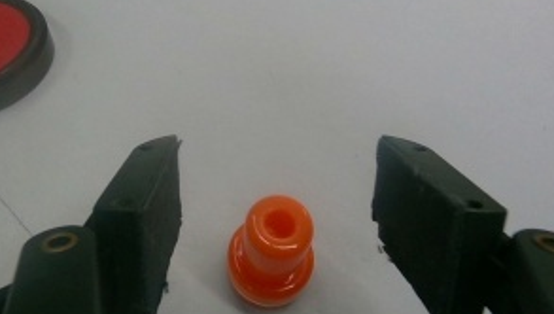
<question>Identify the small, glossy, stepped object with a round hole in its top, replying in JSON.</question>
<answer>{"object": "orange peg-like piece, possibly plastic"}</answer>
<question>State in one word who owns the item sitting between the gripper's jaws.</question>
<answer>Unknown</answer>
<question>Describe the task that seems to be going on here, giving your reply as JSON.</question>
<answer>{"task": "the open gripper seems to be positioned to grasp a small orange piece on a white surface"}</answer>
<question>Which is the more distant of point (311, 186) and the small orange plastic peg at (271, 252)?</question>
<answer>point (311, 186)</answer>
